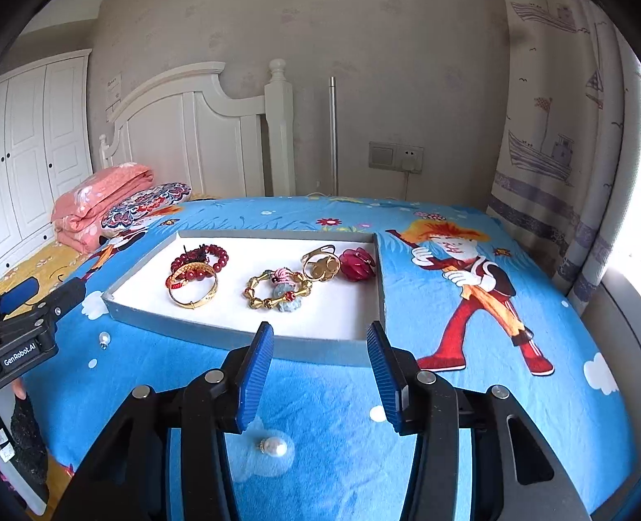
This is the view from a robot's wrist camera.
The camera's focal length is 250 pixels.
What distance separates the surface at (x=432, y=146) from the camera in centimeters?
Approx. 69.0 centimeters.
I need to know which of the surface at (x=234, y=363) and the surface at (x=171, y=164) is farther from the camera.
The surface at (x=171, y=164).
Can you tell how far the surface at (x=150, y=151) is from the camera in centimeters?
Approx. 102.9 centimeters.
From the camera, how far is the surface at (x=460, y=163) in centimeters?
Approx. 67.8 centimeters.
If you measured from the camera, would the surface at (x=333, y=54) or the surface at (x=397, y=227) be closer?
The surface at (x=397, y=227).
